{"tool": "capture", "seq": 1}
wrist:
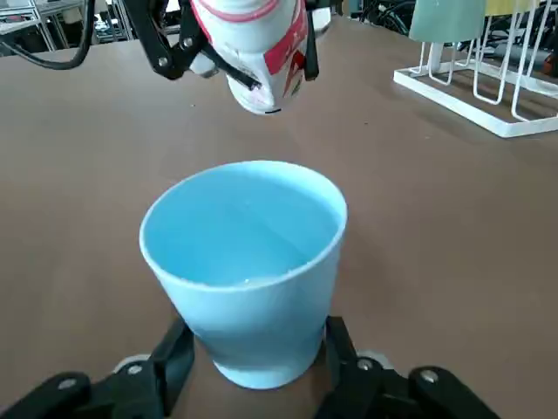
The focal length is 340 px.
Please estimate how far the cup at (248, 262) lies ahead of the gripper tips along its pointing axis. 0.027 metres
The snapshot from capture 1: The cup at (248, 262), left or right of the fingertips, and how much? 0.009 metres left
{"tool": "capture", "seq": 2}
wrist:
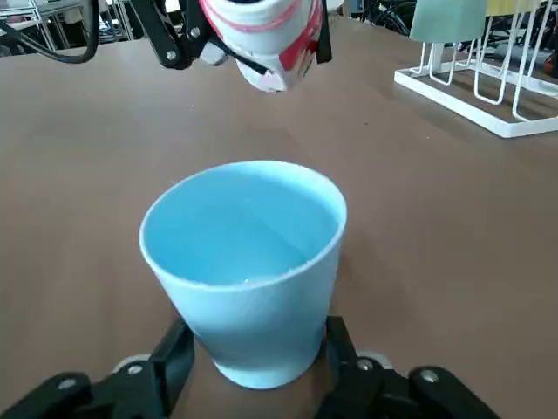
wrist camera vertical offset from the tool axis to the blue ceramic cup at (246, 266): 0.022 metres up
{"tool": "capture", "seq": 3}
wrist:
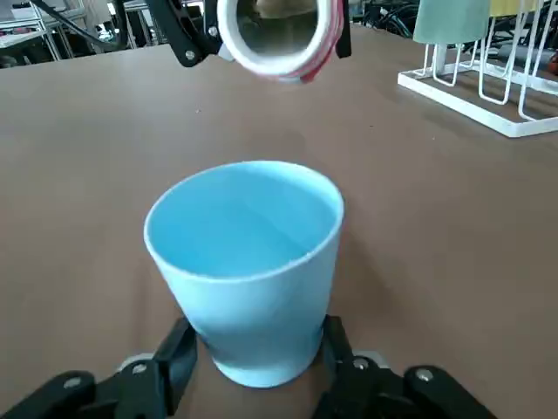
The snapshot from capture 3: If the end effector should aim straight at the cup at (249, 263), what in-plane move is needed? 0.008 metres left, 0.024 metres up
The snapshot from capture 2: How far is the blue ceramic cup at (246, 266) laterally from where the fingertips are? 0.010 metres left
